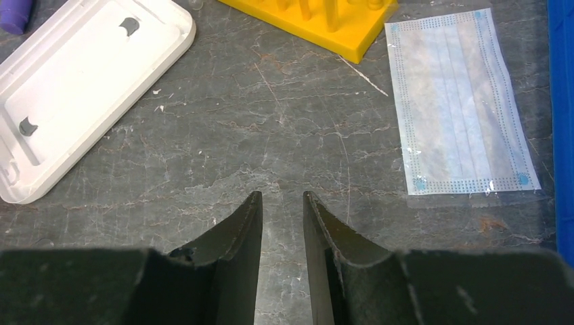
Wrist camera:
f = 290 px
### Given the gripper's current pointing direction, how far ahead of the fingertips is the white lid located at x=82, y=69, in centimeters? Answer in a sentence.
The forward distance from the fingertips along the gripper's pointing direction to the white lid located at x=82, y=69 is 25.2 centimeters.

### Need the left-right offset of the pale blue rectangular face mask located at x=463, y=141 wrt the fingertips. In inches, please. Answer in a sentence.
For the fingers to line up with the pale blue rectangular face mask located at x=463, y=141, the hand should shift 5.8 inches right.

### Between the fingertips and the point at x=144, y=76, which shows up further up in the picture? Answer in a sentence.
In the picture, the point at x=144, y=76 appears further up.

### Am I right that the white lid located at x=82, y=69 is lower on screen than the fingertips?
No.

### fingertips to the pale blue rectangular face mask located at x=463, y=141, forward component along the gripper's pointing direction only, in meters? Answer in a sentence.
Along the gripper's pointing direction, the pale blue rectangular face mask located at x=463, y=141 lies ahead of the fingertips by 0.084 meters.

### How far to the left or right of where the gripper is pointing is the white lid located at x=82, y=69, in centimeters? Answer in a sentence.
Relative to the jaws, the side-to-side position of the white lid located at x=82, y=69 is 26.3 centimeters left.

